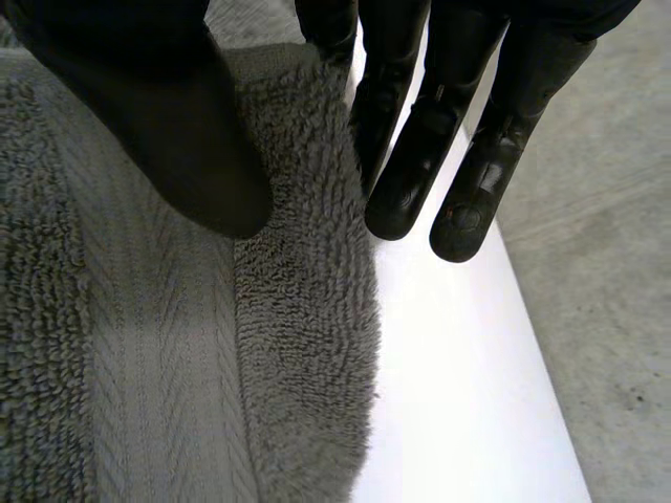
Query: In three-dimensional space, how far apart are the point at (650, 232) and the spot at (608, 262)? (in mm)
Result: 50 mm
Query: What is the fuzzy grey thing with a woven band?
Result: A towel
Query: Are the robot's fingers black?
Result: Yes, the robot's fingers are black.
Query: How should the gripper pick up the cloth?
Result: Pinch a fold or edge of it between the thumb and fingers, then lift gently.
Query: Compute the depth of the point at (584, 227) in camera coordinates. (in mm)
Result: 483 mm
